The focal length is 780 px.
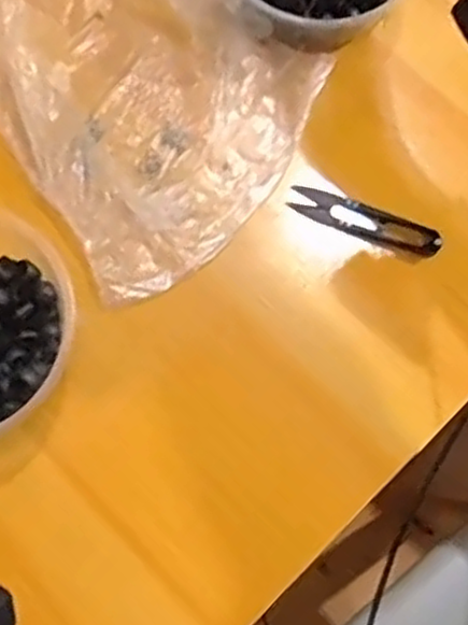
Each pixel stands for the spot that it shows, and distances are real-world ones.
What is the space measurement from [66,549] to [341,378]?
0.660 ft

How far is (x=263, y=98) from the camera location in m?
0.544

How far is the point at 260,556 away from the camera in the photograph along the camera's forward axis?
46.8cm

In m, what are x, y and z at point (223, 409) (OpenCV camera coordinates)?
(-0.007, 0.061, 0.492)

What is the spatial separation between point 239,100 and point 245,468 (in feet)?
0.829

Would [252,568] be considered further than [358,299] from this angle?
No

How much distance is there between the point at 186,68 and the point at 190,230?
12.2 cm

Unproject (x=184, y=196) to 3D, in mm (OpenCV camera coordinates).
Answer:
(-34, -78, 523)

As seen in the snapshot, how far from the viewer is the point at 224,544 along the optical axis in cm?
47.0

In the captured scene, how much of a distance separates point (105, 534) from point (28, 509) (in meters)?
0.050

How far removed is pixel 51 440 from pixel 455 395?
0.845 feet

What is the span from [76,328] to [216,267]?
9.9 centimetres

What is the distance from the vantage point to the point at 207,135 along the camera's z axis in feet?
1.755

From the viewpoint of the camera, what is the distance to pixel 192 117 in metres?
0.537

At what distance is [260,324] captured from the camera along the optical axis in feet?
1.646

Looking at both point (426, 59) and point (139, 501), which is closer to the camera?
point (139, 501)

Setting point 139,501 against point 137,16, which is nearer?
point 139,501

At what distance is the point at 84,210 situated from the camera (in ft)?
1.658

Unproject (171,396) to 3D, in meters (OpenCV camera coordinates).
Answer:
(-0.040, 0.053, 0.493)

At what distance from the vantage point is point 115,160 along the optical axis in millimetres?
525

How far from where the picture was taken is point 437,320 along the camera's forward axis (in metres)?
0.513
